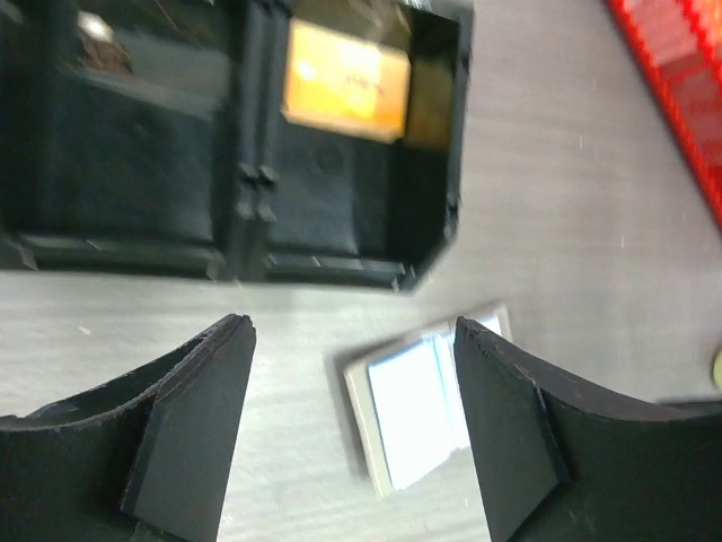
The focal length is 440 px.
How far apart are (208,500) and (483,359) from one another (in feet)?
0.249

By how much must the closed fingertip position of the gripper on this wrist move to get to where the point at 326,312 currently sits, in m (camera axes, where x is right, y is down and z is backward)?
(-0.023, 0.010, -0.175)

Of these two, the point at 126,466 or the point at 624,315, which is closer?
the point at 126,466

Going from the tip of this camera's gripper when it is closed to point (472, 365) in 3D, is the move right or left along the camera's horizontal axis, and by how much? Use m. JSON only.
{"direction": "right", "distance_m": 0.034}

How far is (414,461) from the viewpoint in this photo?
342 mm

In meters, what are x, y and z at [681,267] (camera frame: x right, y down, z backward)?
(0.344, -0.007, -0.471)

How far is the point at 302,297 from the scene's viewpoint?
31.7cm

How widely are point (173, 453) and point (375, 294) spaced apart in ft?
0.845

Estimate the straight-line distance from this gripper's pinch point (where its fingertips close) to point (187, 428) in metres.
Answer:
0.068

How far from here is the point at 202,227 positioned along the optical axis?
28.7 centimetres

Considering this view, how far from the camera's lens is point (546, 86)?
392 millimetres

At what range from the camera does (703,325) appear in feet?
1.608

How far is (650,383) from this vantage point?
0.461 meters

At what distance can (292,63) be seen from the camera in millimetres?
286

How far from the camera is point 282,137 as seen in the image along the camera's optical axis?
30.0cm

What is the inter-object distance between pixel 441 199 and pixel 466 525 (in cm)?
28.6

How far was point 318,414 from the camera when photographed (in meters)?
0.325

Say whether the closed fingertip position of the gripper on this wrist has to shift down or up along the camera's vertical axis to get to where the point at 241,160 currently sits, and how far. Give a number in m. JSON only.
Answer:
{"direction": "up", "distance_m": 0.077}

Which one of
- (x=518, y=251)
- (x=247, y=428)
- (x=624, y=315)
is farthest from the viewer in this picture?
(x=624, y=315)

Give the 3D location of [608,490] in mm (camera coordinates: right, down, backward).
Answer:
(34, 30, -60)

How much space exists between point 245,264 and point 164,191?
78mm

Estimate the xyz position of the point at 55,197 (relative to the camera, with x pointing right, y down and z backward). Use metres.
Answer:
(-0.178, -0.044, -0.254)

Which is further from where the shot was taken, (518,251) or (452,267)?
(518,251)

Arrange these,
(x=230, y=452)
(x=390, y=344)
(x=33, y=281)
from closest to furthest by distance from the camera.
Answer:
1. (x=230, y=452)
2. (x=33, y=281)
3. (x=390, y=344)

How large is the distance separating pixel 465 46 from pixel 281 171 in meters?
0.142

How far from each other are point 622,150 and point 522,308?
19.2cm

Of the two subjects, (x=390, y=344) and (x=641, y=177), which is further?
(x=641, y=177)
